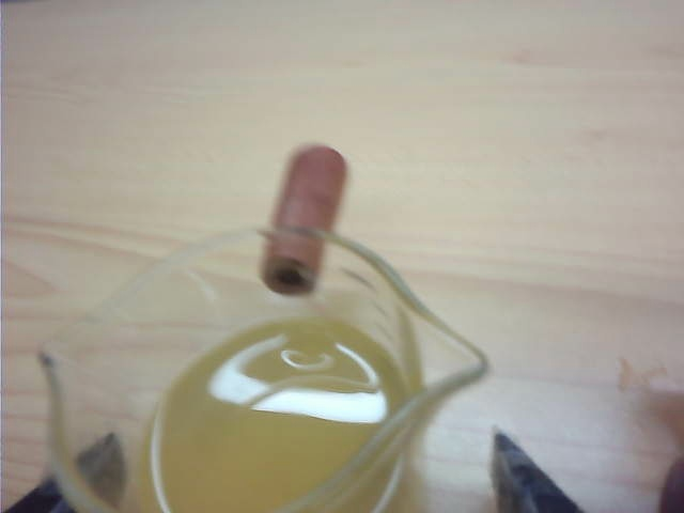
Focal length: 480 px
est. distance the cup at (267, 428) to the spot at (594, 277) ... 108 millimetres
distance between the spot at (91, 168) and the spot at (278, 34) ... 170 millimetres
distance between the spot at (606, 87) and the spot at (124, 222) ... 228 millimetres
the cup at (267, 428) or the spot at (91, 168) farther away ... the spot at (91, 168)
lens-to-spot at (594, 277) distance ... 151 millimetres
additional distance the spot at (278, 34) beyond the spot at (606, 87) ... 109 millimetres
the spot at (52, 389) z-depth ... 142 millimetres
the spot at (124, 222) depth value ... 203 millimetres
